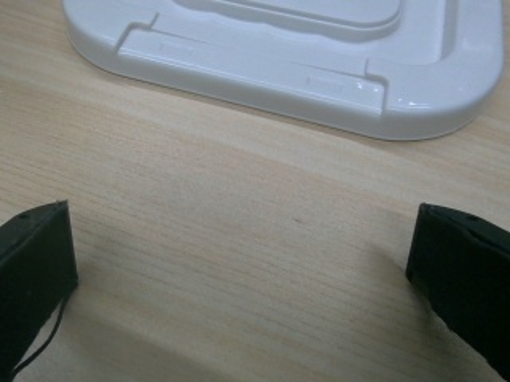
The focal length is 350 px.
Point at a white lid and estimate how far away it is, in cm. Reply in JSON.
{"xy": [287, 48], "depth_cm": 12.8}
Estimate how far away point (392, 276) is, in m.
0.096
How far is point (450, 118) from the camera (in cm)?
11.2
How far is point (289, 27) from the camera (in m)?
0.132
